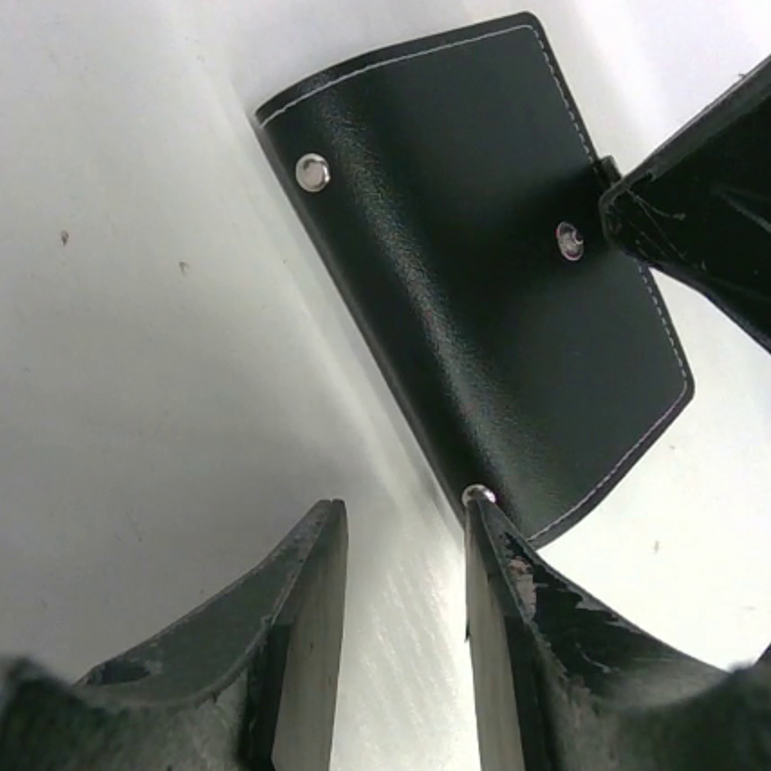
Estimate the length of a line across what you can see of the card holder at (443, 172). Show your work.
True size ≈ 10.7 cm
Opposite edges: (383, 50), (607, 491)
Apparent size = √((607 - 383)² + (491 - 50)²) = 495 px
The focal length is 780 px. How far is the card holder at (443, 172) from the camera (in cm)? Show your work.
Distance = focal length × true size / apparent size = 780 × 10.7 / 495 = 16.9 cm
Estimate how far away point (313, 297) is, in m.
0.159
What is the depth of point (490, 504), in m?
0.139
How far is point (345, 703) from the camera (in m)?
0.152
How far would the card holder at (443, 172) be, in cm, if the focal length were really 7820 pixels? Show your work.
Distance = focal length × true size / apparent size = 7820 × 10.7 / 495 = 169.0 cm
